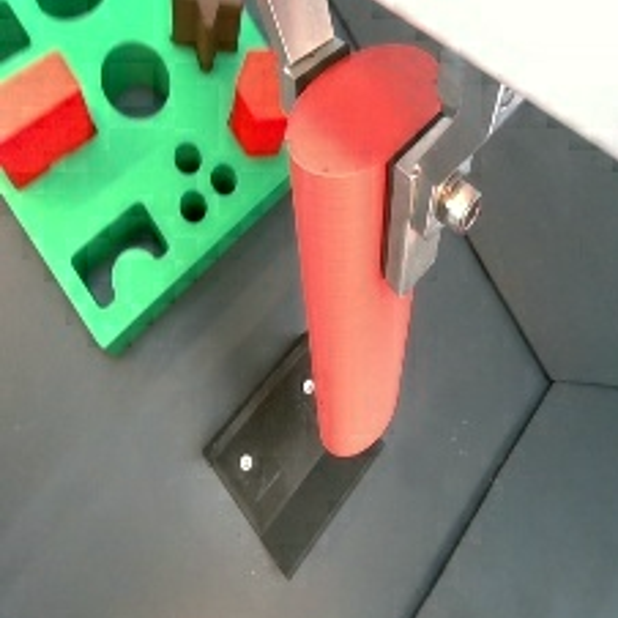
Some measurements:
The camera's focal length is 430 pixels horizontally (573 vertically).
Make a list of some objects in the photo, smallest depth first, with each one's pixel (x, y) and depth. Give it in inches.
- red rectangular block: [45, 116], 11.0 in
- red hexagonal block: [258, 118], 12.9 in
- black rectangular plate: [272, 460], 15.1 in

